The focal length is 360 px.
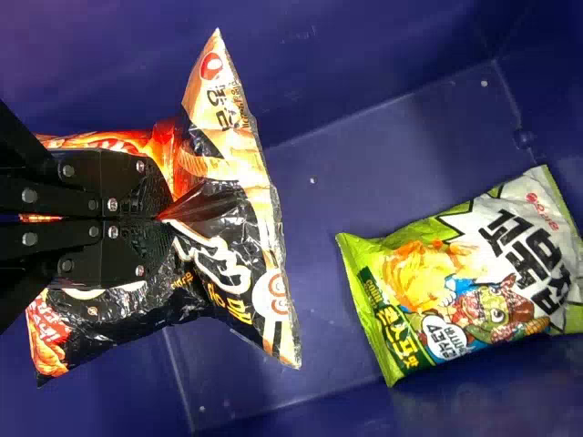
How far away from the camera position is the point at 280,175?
0.259 m

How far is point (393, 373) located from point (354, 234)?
0.093 meters

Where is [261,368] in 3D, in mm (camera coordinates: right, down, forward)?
(-24, 109, 256)

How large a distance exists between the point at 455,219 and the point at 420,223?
0.071 feet

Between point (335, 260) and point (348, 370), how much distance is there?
0.076 meters

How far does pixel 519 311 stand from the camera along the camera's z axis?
0.200 meters

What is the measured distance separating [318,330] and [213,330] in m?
0.078

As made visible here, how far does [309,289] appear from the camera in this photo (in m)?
0.253

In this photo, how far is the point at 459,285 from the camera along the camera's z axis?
0.207 m

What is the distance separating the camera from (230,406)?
0.259m

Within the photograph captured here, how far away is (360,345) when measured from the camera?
24.5 cm

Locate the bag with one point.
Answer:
(239, 203)

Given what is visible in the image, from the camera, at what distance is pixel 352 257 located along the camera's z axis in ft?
0.768

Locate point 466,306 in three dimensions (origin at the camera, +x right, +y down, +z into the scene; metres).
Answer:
(0.099, 0.052, 0.207)

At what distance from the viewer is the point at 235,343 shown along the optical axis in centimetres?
26.2
